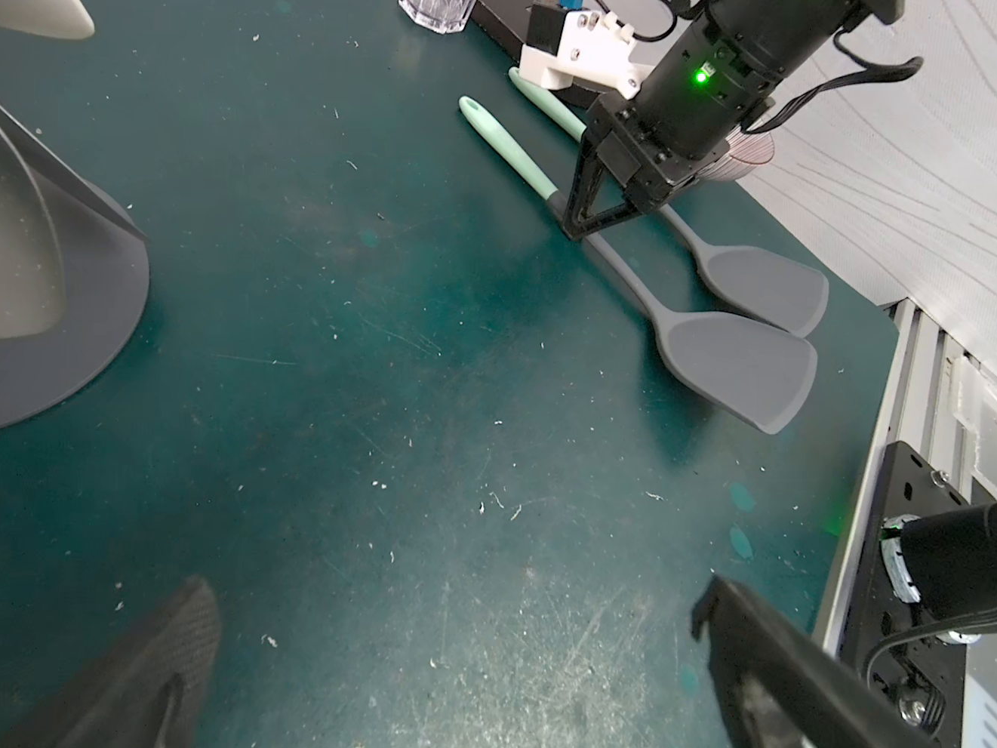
camera range to the spatula at [738, 367]: 32.8cm.
the spatula at [738, 367] lateral position vs fingertips: Right 18.0cm.
